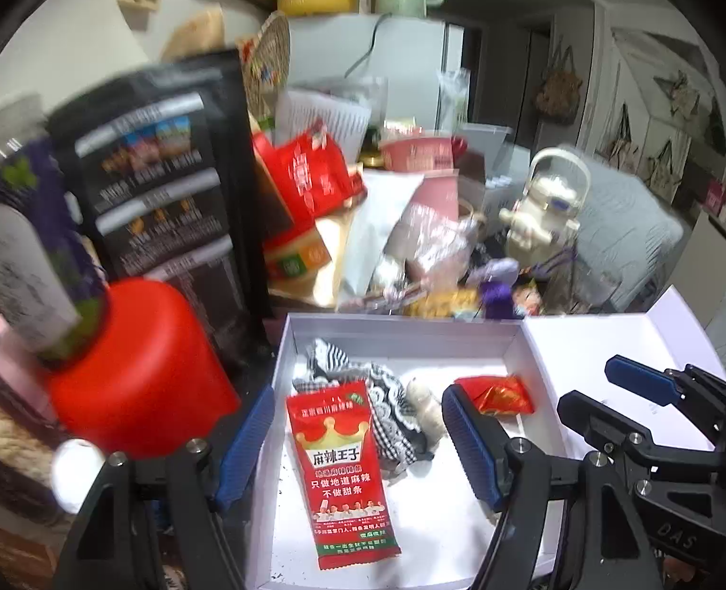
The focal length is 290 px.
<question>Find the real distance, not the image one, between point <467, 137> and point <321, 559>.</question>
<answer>52.8 cm</answer>
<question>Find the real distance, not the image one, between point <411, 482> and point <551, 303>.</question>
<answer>25.9 cm</answer>
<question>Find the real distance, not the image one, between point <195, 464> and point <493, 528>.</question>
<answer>22.4 cm</answer>
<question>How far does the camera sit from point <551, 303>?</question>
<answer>30.2 cm</answer>
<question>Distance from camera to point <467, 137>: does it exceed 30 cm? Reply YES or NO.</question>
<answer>YES</answer>
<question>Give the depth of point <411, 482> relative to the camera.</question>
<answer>19.2 cm</answer>
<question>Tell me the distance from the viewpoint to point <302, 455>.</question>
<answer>17.6 cm</answer>
